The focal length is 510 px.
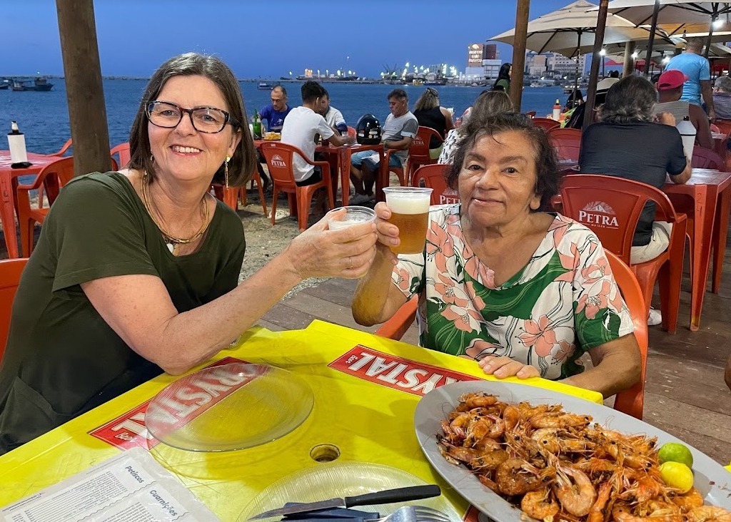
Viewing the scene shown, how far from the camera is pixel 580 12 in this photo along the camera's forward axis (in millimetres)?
9664

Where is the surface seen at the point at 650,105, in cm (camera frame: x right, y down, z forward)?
(213, -116, 380)

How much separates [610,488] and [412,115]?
7.61 metres

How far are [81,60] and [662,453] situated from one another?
338 cm

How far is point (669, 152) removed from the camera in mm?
3729

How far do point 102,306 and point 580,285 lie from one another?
62.6 inches

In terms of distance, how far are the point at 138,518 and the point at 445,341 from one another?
4.37ft

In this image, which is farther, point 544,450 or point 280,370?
point 280,370

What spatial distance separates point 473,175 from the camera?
196cm

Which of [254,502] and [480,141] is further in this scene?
[480,141]

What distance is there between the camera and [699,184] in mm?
3908

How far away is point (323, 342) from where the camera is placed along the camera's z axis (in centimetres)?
169

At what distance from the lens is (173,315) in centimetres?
139

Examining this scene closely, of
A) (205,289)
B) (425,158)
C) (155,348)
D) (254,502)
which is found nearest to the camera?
(254,502)

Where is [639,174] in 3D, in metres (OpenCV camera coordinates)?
(2.05, -0.65, 3.82)

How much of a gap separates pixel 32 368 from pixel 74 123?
215cm

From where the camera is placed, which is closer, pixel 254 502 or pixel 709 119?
pixel 254 502

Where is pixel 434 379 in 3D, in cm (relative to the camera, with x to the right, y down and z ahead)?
(20, 34, 148)

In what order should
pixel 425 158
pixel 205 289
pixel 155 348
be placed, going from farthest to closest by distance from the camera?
pixel 425 158
pixel 205 289
pixel 155 348

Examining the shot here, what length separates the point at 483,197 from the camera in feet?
6.29

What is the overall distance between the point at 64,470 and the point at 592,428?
114 cm

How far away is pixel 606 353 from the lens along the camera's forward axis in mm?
1836

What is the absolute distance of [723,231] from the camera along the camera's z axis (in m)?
4.66
